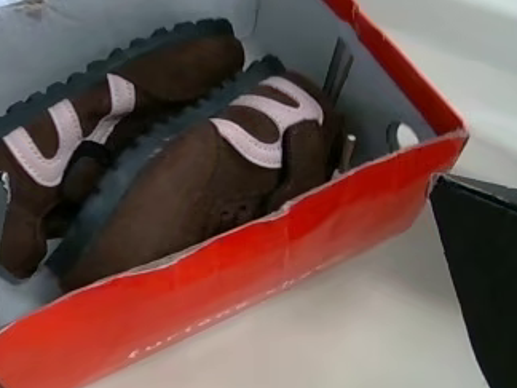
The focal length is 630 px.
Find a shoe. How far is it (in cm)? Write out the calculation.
Position in the image: (252, 147)
Endpoints: (56, 272), (326, 99)
Span in pixels = sqrt((326 - 56)**2 + (272 - 99)**2) = 321 px
True span ~ 14.5 cm
Depth = focal length * true span / span in pixels = 630 * 14.5 / 321 = 28.5 cm
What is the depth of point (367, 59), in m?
0.299
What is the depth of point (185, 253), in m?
0.227
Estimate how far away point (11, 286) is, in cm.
29.1
